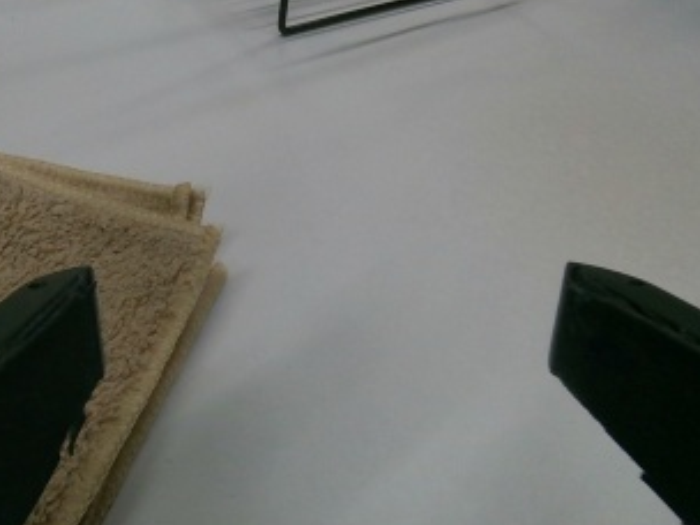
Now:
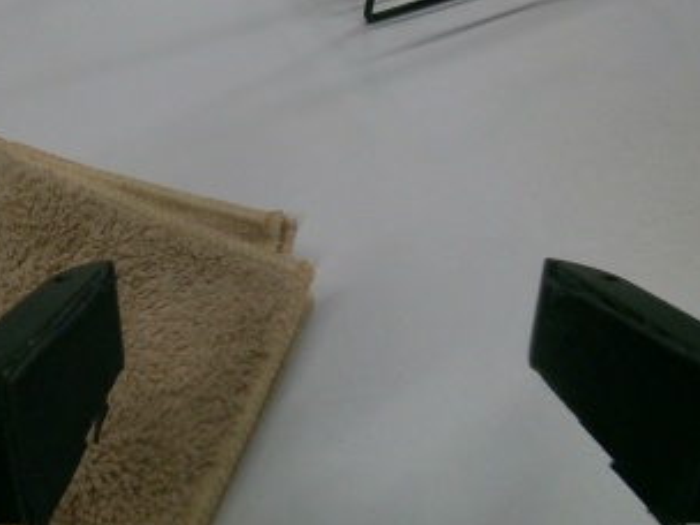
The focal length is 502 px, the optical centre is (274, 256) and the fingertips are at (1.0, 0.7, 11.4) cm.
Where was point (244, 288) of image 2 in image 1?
[151, 255]
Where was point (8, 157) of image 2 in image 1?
out of view
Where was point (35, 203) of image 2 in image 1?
out of view
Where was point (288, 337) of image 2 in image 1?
[195, 298]
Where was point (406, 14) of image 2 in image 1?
[318, 29]
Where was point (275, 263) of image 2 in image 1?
[181, 229]
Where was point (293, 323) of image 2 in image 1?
[200, 284]
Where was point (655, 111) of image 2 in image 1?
[544, 109]
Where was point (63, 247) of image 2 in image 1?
out of view
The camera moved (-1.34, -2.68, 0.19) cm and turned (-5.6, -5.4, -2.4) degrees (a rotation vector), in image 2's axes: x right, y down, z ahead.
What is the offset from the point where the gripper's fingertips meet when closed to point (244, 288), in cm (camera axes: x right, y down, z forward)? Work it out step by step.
Same point in image 1: (151, 255)
Lens distortion: small
Corrected for the turn = (151, 255) rotated by (5.6, 5.4, 2.4) degrees = (201, 202)
Disparity in y = 202 − 288 = -86 px
Pixels from centre = 202 − 256 = -54 px
Depth = (focal length × move down − pixels from centre × move ahead) / disparity = (502 × (-2.68) − (-54) × 0.19) / (-86) = (-1345.36 − (-10.26)) / (-86) = -1335.1 / (-86) = 15.5 cm
Right of the camera = (x − centre x) × depth / focal length = (244 − 274) × 15.5 / 502 = -0.9 cm
Down from the camera = (y − centre y) × depth / focal length = (288 − 256) × 15.5 / 502 = 1.0 cm
Offset = (right, down, depth) − fingertips = (-0.9, 1.0, 15.5) − (1.0, 0.7, 11.4) = (-1.9, 0.3, 4.1) cm
Between the fingers? no
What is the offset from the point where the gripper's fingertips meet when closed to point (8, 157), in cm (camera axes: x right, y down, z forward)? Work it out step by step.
Same point in image 1: out of view, so can't triangulate
Depth ≈ 17.2 cm
Right of the camera = (x − centre x) × depth / focal length = (8 − 274) × 17.2 / 502 = -9.1 cm
Down from the camera = (y − centre y) × depth / focal length = (157 − 256) × 17.2 / 502 = -3.4 cm
Offset = (right, down, depth) − fingertips = (-9.1, -3.4, 17.2) − (1.0, 0.7, 11.4) = (-10.1, -4.1, 5.8) cm
Between the fingers? no
